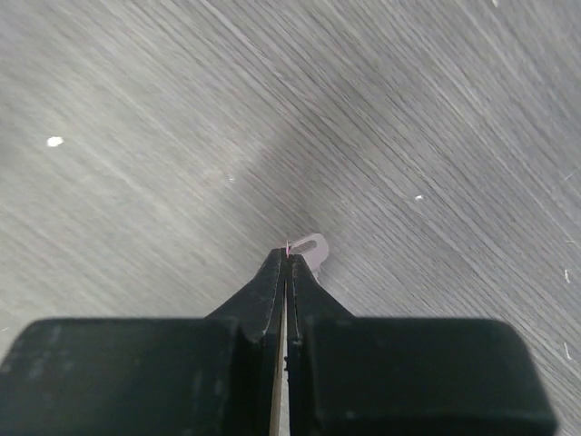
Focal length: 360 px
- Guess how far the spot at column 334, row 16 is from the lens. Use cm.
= 15.2
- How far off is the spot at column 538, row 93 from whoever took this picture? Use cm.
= 16.4
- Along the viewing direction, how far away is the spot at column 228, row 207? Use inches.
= 6.7
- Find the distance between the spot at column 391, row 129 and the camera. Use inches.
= 6.5
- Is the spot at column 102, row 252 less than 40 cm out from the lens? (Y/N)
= Y
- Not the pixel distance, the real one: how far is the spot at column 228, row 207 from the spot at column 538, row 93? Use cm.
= 15.5
